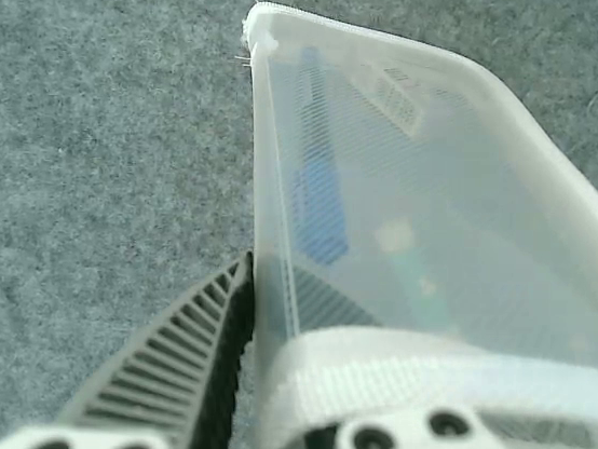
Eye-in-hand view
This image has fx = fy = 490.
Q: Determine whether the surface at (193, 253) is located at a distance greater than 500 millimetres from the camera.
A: no
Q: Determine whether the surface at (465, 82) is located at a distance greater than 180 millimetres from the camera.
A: yes
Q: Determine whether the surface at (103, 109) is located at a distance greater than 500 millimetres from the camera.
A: no
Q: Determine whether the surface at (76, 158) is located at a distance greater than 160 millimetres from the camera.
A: yes
